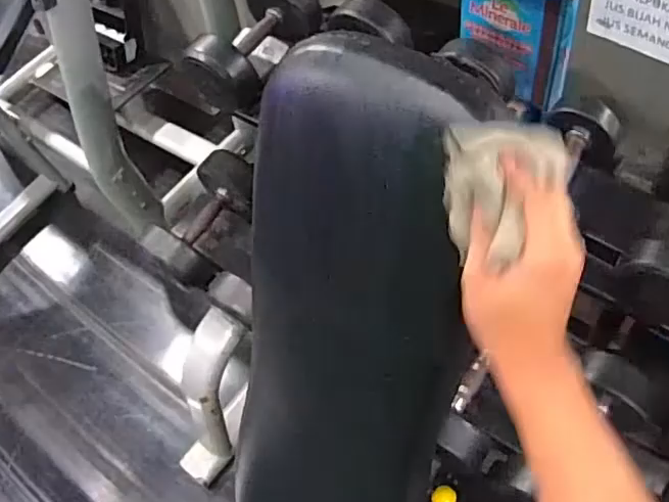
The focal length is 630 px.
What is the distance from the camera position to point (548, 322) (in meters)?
0.39

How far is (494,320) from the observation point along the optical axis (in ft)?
1.31

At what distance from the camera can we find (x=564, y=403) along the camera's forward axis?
38.5 centimetres

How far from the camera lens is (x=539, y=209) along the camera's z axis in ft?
1.27

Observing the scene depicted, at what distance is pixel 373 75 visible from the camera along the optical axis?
0.44 metres

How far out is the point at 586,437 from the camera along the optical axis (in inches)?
14.79

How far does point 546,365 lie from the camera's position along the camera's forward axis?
389 millimetres

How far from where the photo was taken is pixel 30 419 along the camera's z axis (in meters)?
1.76

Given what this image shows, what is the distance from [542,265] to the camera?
38.1 cm
